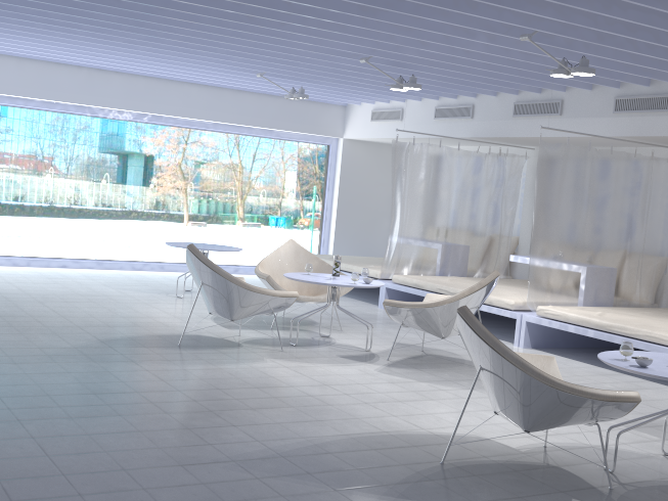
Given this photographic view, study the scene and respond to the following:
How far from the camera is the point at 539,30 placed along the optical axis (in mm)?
6160

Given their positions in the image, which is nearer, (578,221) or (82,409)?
(82,409)

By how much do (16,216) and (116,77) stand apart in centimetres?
267

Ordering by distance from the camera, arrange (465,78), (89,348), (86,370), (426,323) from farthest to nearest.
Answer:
(465,78) → (426,323) → (89,348) → (86,370)

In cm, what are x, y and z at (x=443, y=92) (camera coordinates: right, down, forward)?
(123, -177, 1016)

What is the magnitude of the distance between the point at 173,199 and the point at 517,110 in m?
5.78

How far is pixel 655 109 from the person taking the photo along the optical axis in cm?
819

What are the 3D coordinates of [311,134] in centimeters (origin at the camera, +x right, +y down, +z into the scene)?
(-31, -162, 1260)

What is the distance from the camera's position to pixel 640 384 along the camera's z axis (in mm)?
6836

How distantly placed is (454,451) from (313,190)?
10.4 meters

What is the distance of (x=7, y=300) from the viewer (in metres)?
8.13

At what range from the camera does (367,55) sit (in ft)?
27.4

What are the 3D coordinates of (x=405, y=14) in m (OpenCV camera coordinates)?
(0.51, -1.67, 6.42)

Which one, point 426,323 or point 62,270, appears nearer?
point 426,323

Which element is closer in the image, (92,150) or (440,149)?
(440,149)

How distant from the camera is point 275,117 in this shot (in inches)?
482

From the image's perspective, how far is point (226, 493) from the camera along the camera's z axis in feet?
11.9

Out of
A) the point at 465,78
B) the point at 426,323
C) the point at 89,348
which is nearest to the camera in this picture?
the point at 89,348

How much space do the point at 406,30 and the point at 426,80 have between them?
2736 mm

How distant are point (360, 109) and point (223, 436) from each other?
8565 millimetres

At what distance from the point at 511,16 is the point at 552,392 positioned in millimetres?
2993

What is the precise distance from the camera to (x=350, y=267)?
10644 millimetres

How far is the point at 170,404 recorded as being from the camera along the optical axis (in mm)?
4945
